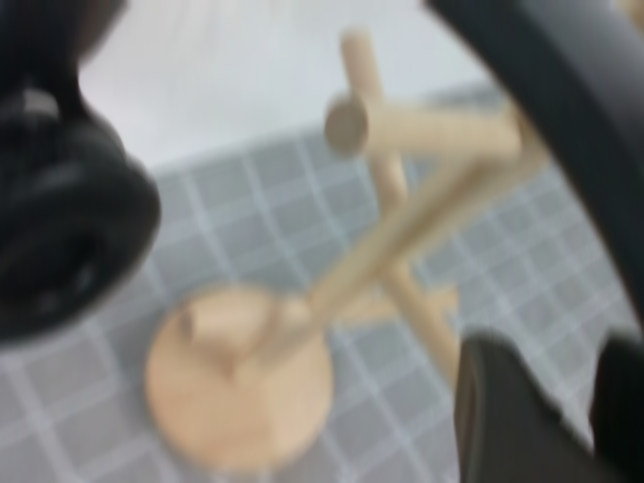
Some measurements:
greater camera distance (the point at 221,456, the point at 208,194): point at 208,194
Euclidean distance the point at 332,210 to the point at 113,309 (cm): 17.8
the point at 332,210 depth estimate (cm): 46.9
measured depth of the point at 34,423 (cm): 33.7
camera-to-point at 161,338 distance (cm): 36.2
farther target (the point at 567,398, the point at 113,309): point at 567,398
